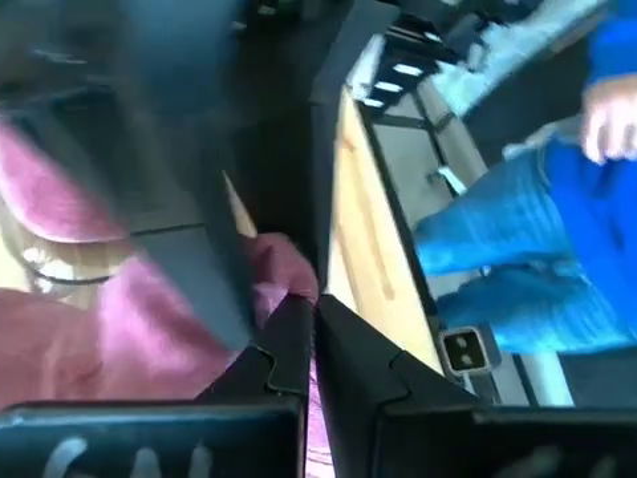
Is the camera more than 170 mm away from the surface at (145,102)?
No

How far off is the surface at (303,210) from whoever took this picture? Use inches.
4.7 in

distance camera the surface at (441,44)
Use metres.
0.706 m

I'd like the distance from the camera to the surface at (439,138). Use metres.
2.420 m

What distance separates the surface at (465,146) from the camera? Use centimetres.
255.0 cm

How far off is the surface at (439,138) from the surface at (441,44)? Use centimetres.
179.1 cm

